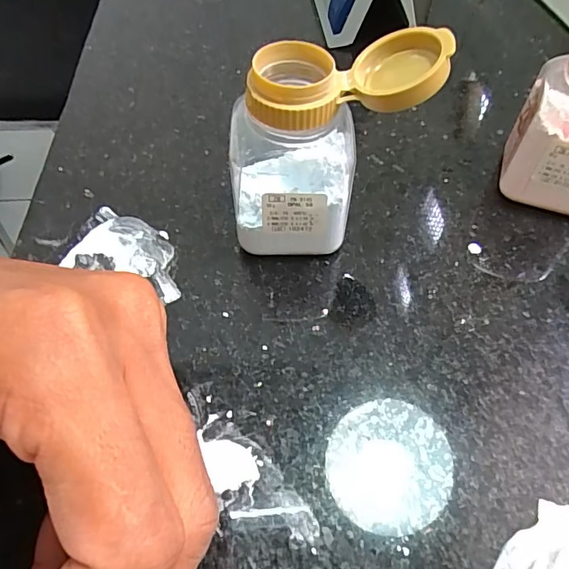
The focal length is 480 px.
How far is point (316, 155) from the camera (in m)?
0.148
